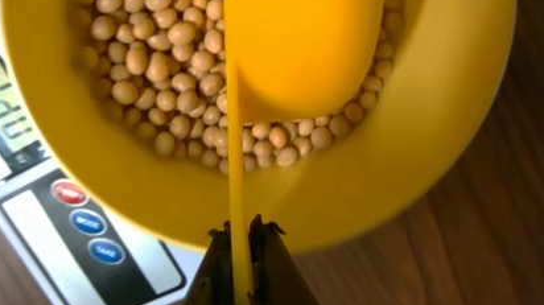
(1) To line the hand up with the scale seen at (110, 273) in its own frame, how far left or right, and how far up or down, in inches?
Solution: Left: 2.1 in, then down: 2.6 in
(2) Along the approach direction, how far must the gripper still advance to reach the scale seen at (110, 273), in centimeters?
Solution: Around 6.3 cm
